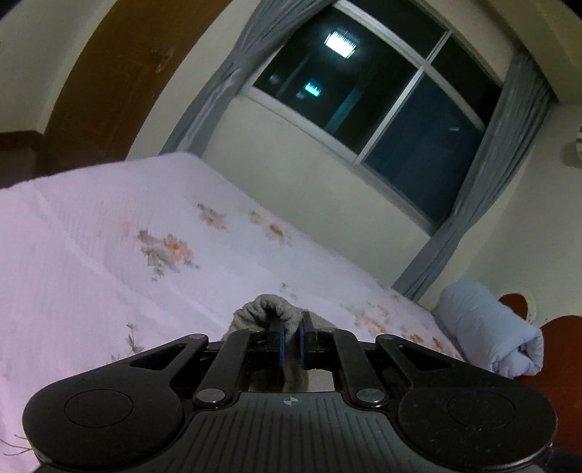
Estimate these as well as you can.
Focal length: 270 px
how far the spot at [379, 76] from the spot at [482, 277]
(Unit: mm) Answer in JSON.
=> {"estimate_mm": 1579}
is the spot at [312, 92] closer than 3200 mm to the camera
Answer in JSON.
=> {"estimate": true}
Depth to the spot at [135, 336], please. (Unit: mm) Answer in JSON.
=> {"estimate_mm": 212}
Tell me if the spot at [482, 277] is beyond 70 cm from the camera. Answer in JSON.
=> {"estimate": true}
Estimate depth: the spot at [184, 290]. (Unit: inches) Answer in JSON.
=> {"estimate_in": 12.7}
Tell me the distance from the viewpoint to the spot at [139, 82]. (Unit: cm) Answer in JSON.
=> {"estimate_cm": 116.8}
